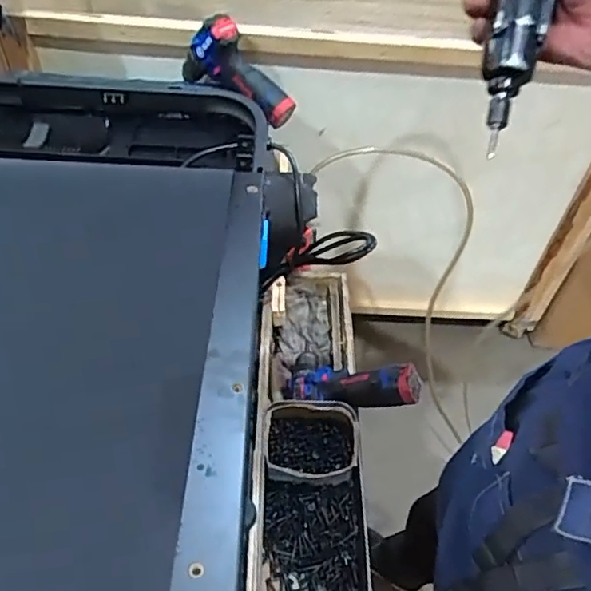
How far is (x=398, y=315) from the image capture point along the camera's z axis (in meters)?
1.65

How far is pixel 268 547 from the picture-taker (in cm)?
73.2

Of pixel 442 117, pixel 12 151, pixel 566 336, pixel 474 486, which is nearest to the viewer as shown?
pixel 474 486

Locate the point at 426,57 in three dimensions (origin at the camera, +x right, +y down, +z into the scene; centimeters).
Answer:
(24.4, -43.9, 114.6)

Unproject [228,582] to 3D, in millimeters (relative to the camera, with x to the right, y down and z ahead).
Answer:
(-47, 201, 402)

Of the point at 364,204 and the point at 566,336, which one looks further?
the point at 566,336

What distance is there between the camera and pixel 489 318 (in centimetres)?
164.4

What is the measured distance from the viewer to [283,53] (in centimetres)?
111.1

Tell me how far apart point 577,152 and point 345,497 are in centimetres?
103.9

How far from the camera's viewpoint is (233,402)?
491 millimetres

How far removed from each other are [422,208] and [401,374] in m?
0.77

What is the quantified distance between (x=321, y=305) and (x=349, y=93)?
432 millimetres

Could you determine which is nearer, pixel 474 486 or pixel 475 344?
pixel 474 486

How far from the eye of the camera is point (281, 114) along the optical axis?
1053mm

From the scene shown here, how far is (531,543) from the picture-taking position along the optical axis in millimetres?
407

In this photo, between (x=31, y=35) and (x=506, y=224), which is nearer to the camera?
(x=31, y=35)

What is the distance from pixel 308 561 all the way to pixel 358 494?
103mm

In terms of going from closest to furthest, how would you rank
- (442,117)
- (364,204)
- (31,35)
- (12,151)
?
(12,151) → (31,35) → (442,117) → (364,204)

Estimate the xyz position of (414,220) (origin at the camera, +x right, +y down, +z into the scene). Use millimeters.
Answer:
(295, -182, 1490)

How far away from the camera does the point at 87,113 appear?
81.5 centimetres

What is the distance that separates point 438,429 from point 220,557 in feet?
3.86

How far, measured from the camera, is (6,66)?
1089 millimetres

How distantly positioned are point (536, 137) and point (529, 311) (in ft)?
1.60
